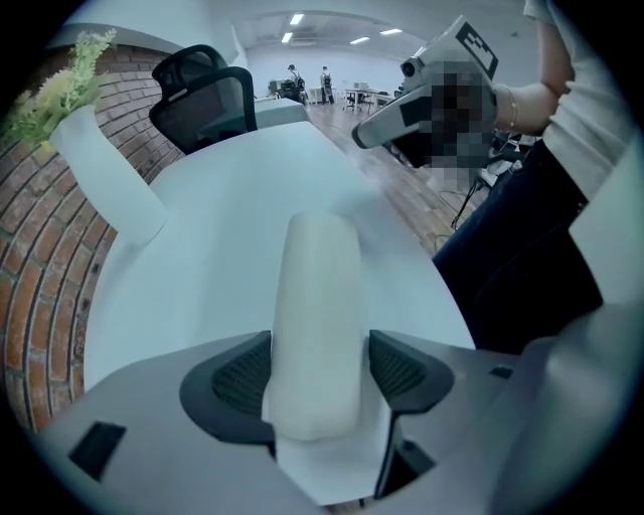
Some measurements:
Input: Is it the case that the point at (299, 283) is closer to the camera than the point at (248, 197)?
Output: yes
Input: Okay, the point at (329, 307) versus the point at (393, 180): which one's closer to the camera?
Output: the point at (329, 307)
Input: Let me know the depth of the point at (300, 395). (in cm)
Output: The camera is 6.8 centimeters from the point at (300, 395).
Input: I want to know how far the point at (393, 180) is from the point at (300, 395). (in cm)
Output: Looks like 192.1 centimeters.
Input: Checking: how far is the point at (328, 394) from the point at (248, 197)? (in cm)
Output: 24.7 centimeters
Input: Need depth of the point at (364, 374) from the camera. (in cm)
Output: It's roughly 8.2 centimeters from the lens.
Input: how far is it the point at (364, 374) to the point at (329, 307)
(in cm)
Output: Roughly 5.1 centimeters in a straight line.
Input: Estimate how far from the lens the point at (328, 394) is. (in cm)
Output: 6.9 centimeters.
